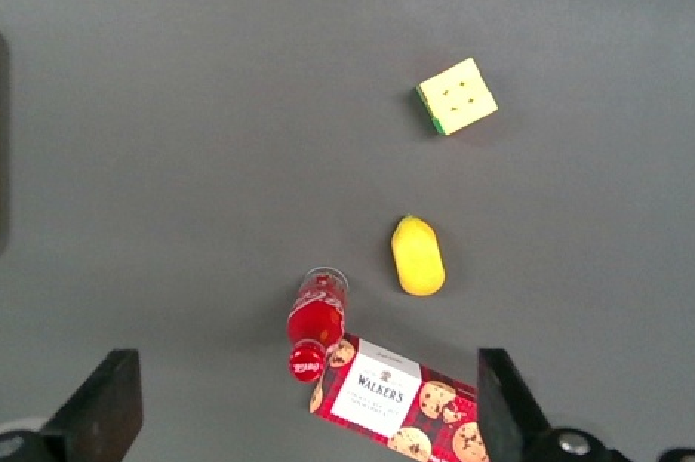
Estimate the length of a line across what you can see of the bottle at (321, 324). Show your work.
Actual size ~ 5.1 cm
Edges: (287, 322), (344, 326)
Size in pixels = sqrt((344 - 287)**2 + (326 - 322)**2) = 57 px
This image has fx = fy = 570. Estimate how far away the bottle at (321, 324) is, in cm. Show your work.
Distance = focal length * actual size / size in pixels = 570 * 5.1 / 57 = 51.0 cm
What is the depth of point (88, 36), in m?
0.614
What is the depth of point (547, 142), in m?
0.609
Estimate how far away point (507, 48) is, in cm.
60.1
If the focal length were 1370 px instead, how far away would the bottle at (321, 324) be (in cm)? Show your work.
Distance = focal length * actual size / size in pixels = 1370 * 5.1 / 57 = 122.6 cm
